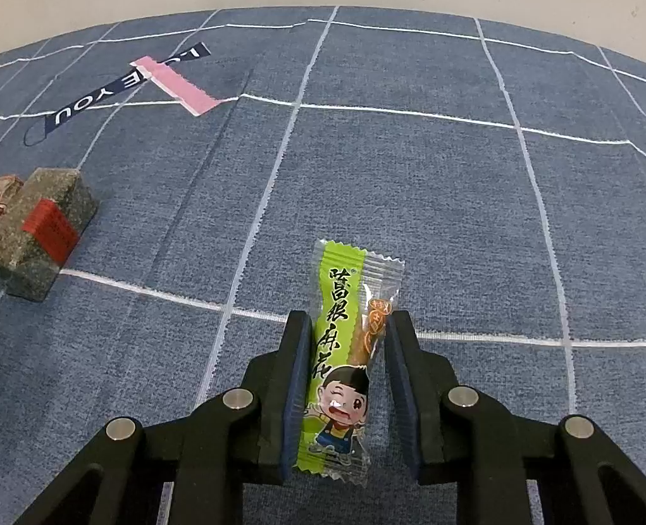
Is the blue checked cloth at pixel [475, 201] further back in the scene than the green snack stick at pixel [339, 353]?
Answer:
Yep
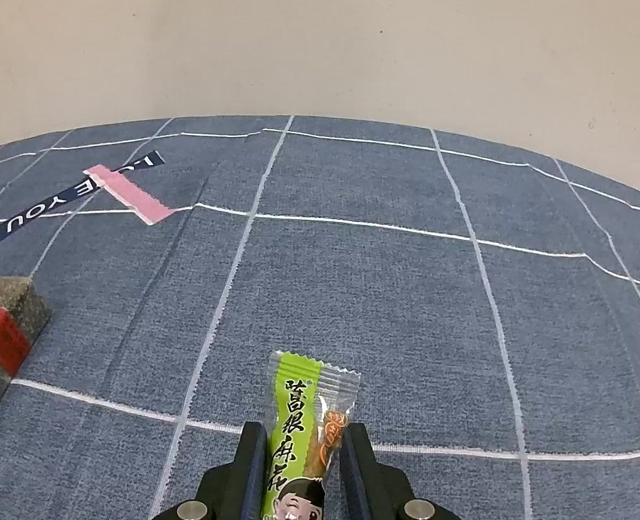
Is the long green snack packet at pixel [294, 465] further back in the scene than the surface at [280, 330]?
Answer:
Nope
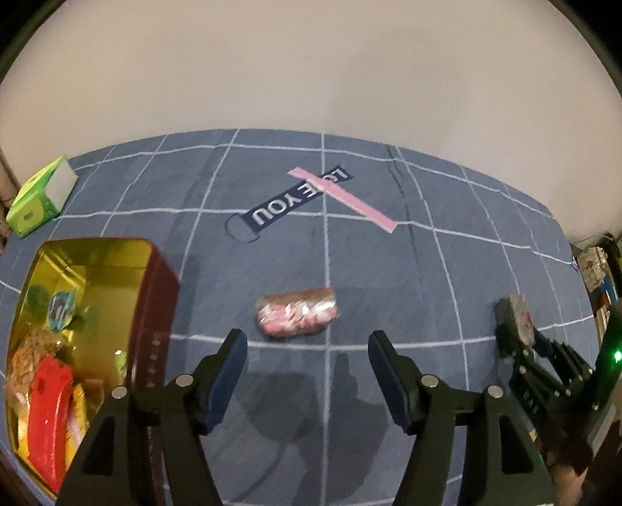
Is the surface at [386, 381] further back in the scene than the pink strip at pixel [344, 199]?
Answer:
Nope
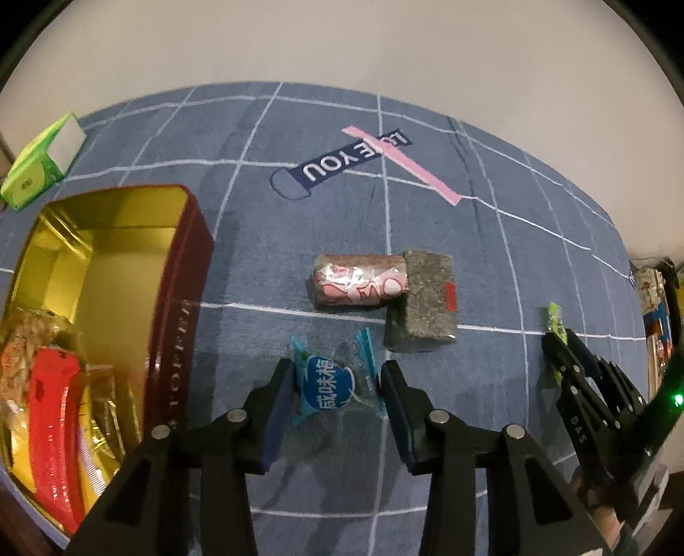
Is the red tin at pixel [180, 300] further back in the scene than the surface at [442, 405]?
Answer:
Nope
